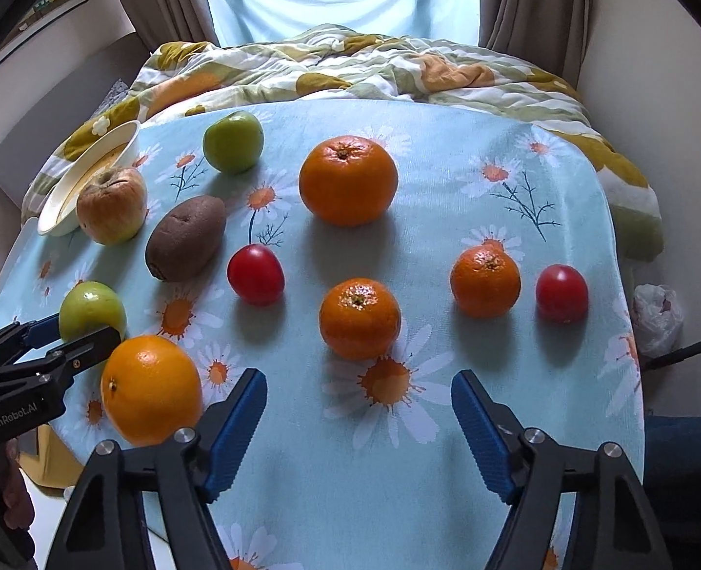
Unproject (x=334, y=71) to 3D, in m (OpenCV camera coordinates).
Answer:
(-0.050, -0.645, 0.736)

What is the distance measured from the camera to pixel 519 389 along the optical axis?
125 millimetres

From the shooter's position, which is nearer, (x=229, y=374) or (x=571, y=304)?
(x=571, y=304)

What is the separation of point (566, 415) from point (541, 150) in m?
0.22

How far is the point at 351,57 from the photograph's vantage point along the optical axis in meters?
0.81

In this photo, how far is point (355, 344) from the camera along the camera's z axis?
12.6 cm

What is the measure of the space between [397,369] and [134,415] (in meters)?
0.13

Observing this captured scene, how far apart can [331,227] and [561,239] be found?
155mm

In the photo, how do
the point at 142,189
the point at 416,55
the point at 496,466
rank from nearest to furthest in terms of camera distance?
the point at 496,466
the point at 142,189
the point at 416,55

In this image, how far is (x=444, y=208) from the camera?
0.606 feet

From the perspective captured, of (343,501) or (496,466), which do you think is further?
(343,501)

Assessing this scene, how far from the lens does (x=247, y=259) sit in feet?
0.49

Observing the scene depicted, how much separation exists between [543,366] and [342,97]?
1.760ft

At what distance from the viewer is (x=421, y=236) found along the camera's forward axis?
0.18m

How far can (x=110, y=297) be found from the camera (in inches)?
5.82

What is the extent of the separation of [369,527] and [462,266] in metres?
0.13

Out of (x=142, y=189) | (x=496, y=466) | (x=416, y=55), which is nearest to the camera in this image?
(x=496, y=466)

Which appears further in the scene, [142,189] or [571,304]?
[142,189]

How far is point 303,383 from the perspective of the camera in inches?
5.55

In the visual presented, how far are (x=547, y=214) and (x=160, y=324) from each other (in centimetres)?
27.5

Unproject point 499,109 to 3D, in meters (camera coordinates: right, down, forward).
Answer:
(0.351, -0.424, 0.562)

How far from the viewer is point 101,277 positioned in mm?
199

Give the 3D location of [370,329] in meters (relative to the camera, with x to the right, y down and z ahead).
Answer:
(0.008, 0.018, 0.123)
